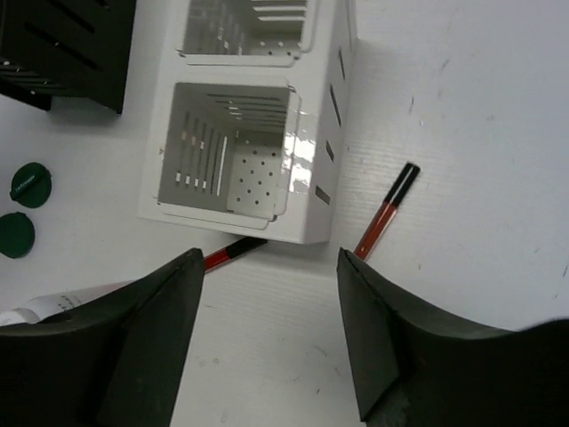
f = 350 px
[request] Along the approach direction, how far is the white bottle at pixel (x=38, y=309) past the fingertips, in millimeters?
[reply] Around 18mm
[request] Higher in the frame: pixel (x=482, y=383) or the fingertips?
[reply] The fingertips
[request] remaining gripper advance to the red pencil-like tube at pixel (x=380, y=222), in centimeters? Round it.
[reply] Around 10cm
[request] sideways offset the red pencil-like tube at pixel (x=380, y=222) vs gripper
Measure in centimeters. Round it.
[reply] Right 9cm
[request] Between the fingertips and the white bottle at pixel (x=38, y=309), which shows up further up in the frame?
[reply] The fingertips
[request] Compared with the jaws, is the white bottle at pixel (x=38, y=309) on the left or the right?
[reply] Left
